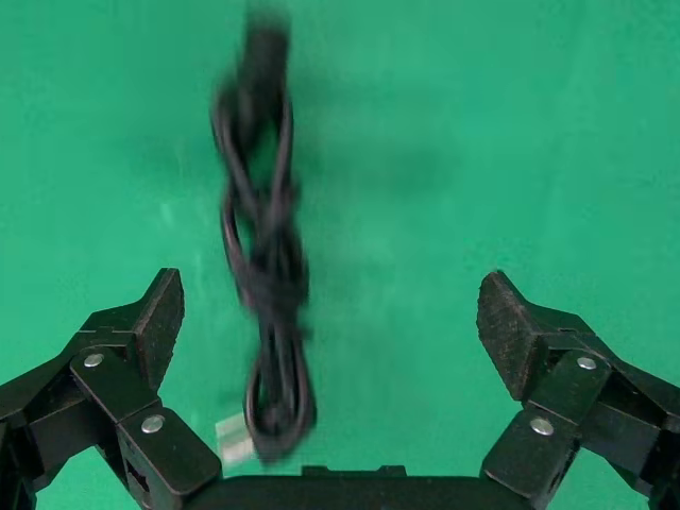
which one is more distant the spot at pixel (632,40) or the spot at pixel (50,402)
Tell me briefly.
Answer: The spot at pixel (632,40), I'd say.
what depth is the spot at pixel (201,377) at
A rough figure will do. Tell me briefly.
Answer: Roughly 25cm.
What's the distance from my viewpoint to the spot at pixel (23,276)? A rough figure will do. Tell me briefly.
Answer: 23cm or so.
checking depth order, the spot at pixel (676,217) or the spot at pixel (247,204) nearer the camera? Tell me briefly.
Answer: The spot at pixel (247,204), by the look of it.
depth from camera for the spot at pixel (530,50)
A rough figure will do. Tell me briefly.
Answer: Somewhere near 23cm.
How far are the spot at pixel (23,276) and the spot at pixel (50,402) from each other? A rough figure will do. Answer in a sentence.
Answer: The distance is about 17cm.
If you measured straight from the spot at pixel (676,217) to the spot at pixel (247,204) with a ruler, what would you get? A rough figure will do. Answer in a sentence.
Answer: The distance is about 22cm.
